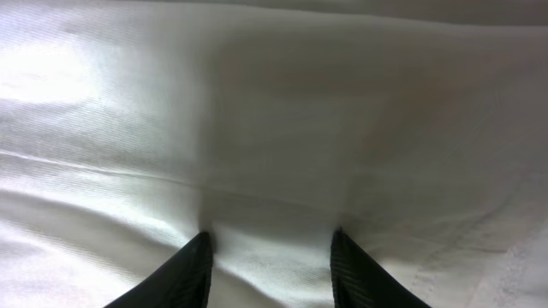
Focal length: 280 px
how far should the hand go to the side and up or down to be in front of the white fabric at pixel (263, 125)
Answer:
left by 2 mm, then up by 44 mm
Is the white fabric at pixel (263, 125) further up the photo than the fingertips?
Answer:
yes
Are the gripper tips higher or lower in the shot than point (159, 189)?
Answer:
lower
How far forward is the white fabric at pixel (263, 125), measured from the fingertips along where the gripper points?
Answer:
about 7 mm
